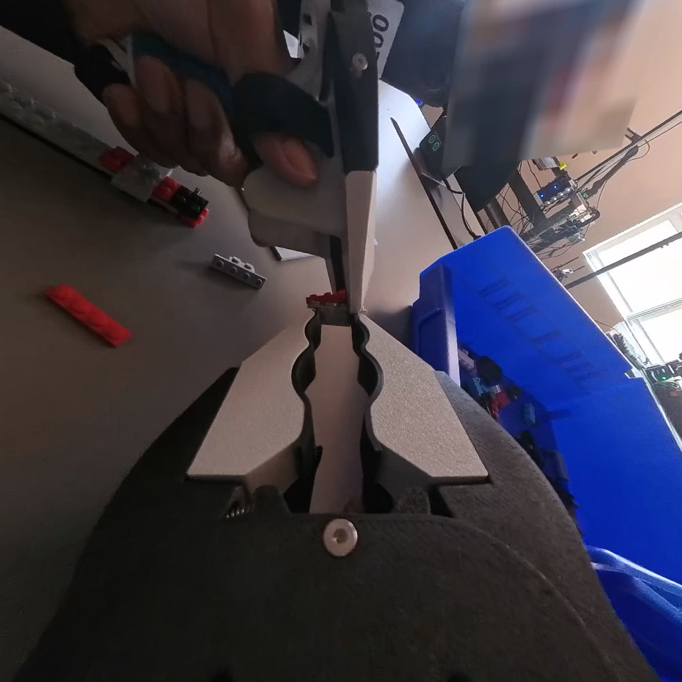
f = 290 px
**Estimate how far from the lens the worktop located at (111, 406) is. Give it in cm. No need to be exact. Spell it out.**
twelve centimetres

**Is point (624, 483) located more distant from the camera compared to point (151, 207)? Answer yes or no.**
yes

**distance from camera to point (105, 341)? Give it in cm. No need to be exact. Spell it out.**
twelve centimetres

**Which is nearer to us in this shot, point (142, 189) or point (123, 447)?**
point (123, 447)

**Judging by depth only, is point (211, 170) nearer to the viewer than point (357, 185)? Answer yes or no.**
no

